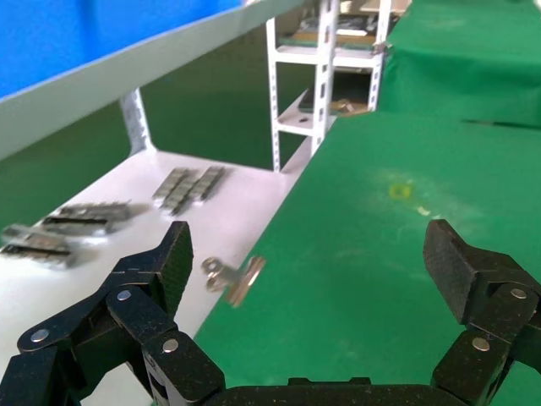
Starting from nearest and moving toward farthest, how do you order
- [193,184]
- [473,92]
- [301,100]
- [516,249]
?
[516,249], [193,184], [473,92], [301,100]

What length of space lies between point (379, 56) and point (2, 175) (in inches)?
85.94

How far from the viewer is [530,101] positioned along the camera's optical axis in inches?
47.91

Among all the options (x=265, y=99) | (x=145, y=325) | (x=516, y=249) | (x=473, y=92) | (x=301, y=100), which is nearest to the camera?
(x=145, y=325)

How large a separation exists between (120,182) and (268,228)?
44.3 cm

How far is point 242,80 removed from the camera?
10.379 ft

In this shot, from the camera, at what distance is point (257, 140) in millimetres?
2304

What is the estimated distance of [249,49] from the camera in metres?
3.843

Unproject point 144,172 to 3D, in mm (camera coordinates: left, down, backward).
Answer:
(279, -66, -823)

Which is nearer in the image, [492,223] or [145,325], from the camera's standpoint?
[145,325]

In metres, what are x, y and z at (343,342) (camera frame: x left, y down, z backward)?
(-0.072, 0.137, -0.358)

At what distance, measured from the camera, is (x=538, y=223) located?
483 mm

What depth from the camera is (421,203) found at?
52.6cm

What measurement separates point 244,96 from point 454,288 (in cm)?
291.3

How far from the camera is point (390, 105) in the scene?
1.353m

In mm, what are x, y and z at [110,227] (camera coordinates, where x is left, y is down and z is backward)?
(287, 43, -666)

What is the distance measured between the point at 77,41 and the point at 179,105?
2752 mm

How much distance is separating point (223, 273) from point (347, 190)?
235 mm

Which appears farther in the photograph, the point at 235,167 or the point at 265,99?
the point at 265,99

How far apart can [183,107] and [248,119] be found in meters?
0.551

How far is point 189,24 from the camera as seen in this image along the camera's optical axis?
264mm

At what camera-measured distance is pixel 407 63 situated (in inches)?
49.58
